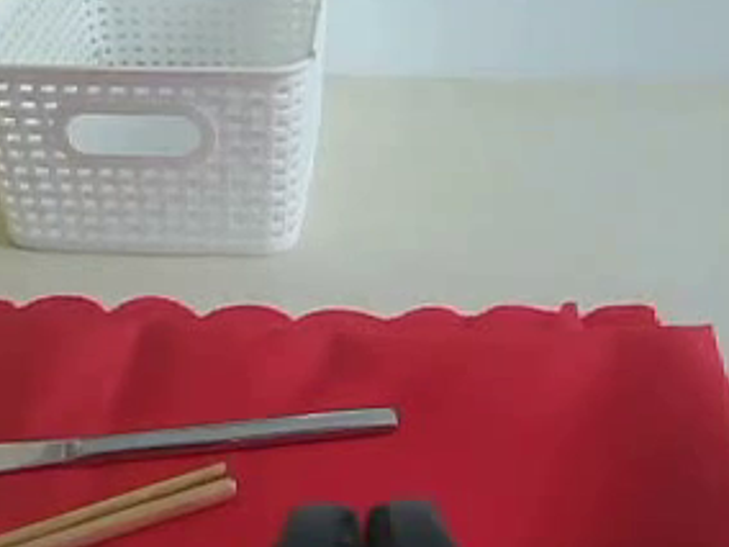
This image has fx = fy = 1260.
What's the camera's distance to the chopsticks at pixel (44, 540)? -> around 38.7 centimetres
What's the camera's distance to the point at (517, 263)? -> around 54.4 centimetres
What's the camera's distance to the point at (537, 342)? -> around 47.8 centimetres
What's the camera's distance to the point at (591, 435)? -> around 43.4 centimetres
